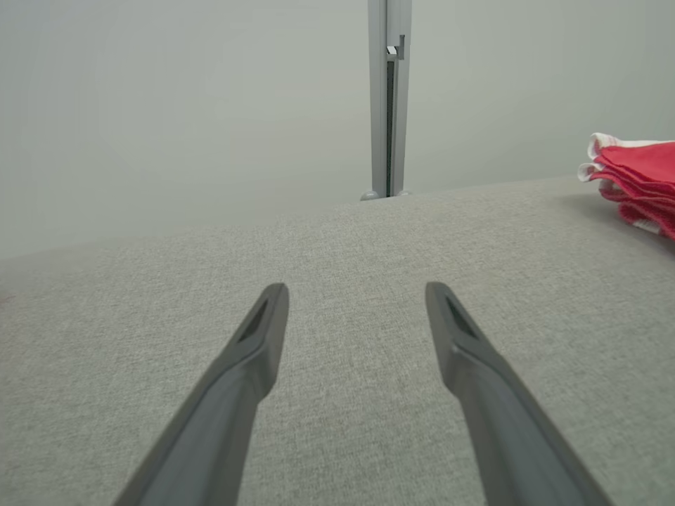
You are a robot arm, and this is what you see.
Input: Which is nearest the camera out of the surface at (465,344) and the grey post at (388,99)?
Output: The surface at (465,344).
Input: Which is nearest the camera out of the surface at (155,213) and the surface at (35,102)?
Output: The surface at (35,102).
Input: Which is nearest the camera out of the surface at (526,23) and the surface at (144,409)?
Output: The surface at (144,409).
Input: Guess how far the surface at (371,115) is from the lens. A rough figure will do.
Output: 63 centimetres.
